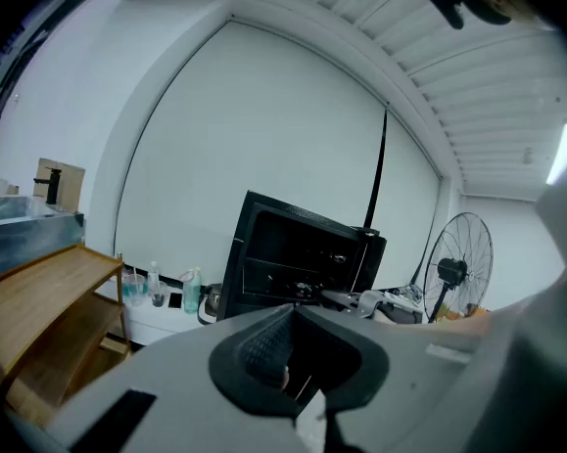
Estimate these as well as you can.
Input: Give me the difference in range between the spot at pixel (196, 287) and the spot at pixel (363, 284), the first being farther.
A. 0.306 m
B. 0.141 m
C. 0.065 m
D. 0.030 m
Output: A
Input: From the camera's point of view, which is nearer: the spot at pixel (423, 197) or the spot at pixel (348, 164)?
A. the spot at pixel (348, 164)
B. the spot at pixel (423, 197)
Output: A
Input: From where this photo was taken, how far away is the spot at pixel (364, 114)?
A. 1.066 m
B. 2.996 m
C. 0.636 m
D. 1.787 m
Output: A
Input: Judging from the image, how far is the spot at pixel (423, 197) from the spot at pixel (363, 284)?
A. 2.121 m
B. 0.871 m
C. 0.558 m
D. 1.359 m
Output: A
